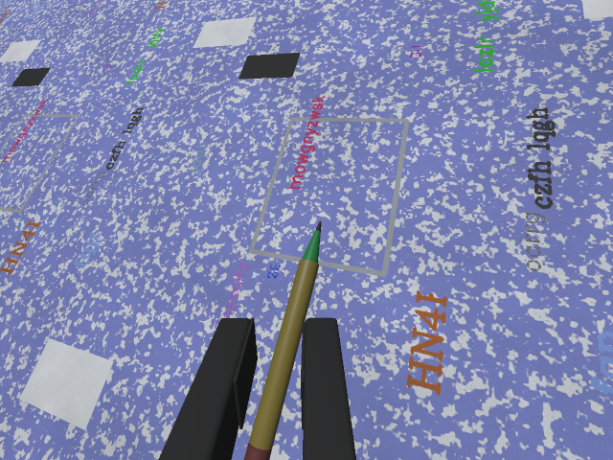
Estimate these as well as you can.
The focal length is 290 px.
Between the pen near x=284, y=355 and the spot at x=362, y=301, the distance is 43 millimeters.
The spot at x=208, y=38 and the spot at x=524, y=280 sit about 287 millimeters from each other.
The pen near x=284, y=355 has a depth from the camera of 126 millimeters.
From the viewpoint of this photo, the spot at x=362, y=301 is 136 millimeters away.
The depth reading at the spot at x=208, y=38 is 248 millimeters.
